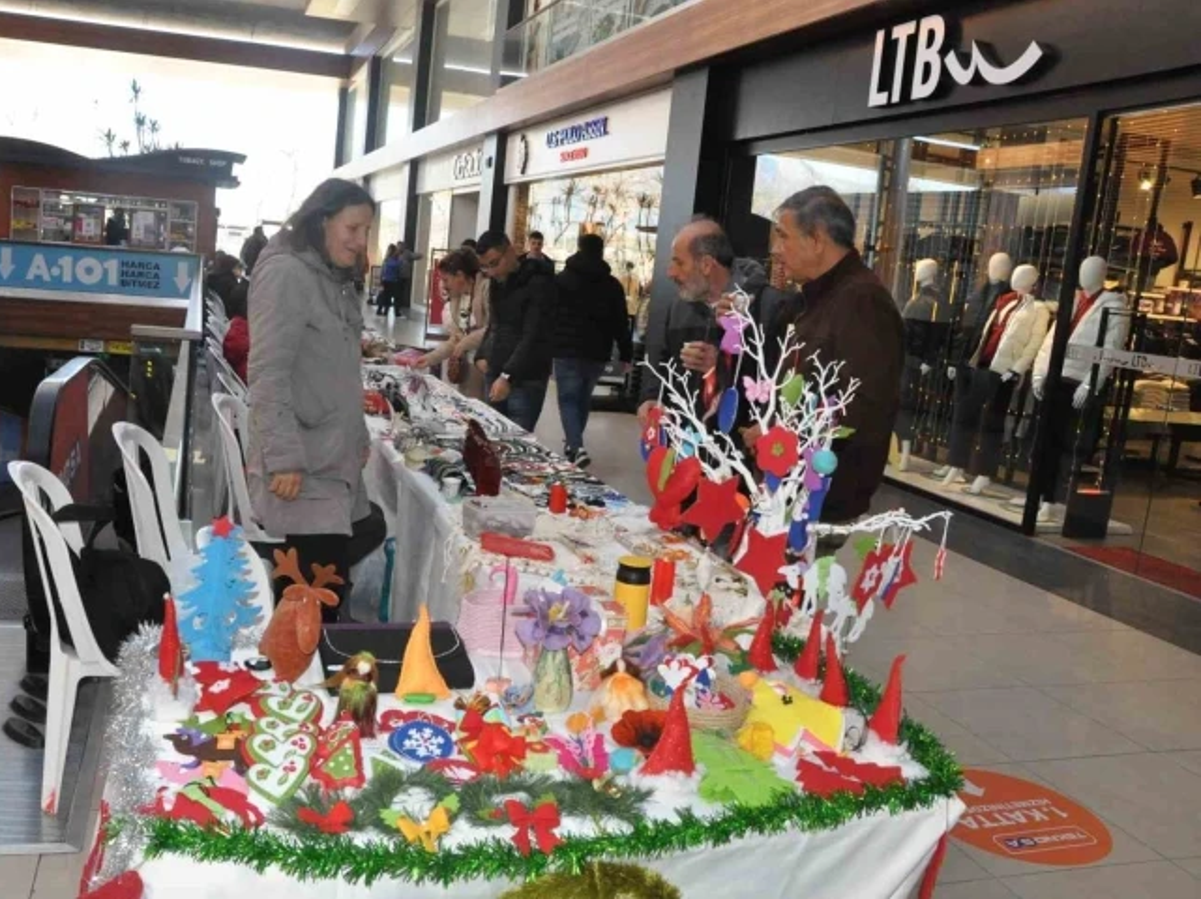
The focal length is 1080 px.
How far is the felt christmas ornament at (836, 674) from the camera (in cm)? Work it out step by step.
Edge pixels: (832, 634), (832, 705)
Physical size ≈ 13.0 cm
Size in the image = 705 - 634 = 71 px
Depth = focal length · physical size / size in the image = 1080 · 13.0 / 71 = 197.7 cm
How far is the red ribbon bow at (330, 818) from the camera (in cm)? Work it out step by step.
Edge pixels: (299, 819), (354, 811)
Physical size ≈ 7.6 cm
Size in the image = √((354 - 299)² + (819 - 811)²) = 56 px
Depth = focal length · physical size / size in the image = 1080 · 7.6 / 56 = 146.6 cm
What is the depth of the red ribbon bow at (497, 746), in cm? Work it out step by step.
Edge pixels: (459, 728), (525, 760)
Physical size ≈ 11.4 cm
Size in the image = √((525 - 459)² + (760 - 728)²) = 73 px
Depth = focal length · physical size / size in the image = 1080 · 11.4 / 73 = 168.7 cm
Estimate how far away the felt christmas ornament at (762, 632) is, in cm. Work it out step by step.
Edge pixels: (767, 599), (767, 672)
Physical size ≈ 14.5 cm
Size in the image = 672 - 599 = 73 px
Depth = focal length · physical size / size in the image = 1080 · 14.5 / 73 = 214.5 cm
